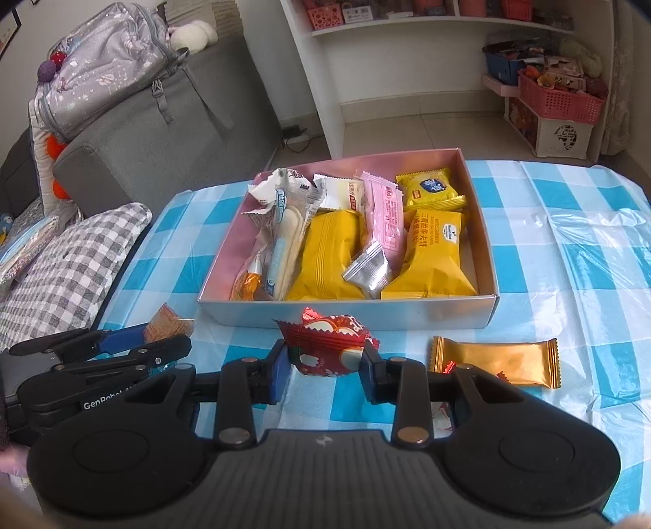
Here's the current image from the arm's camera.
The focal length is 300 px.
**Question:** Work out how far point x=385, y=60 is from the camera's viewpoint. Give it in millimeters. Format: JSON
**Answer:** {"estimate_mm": 941}

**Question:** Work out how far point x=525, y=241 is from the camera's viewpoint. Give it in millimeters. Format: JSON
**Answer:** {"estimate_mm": 253}

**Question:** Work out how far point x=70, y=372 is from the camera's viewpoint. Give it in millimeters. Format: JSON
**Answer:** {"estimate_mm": 130}

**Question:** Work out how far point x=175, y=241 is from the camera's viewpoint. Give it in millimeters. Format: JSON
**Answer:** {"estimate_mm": 405}

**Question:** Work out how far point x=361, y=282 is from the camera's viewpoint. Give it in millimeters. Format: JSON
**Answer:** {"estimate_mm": 237}

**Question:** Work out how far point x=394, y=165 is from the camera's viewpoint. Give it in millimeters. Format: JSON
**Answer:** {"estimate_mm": 331}

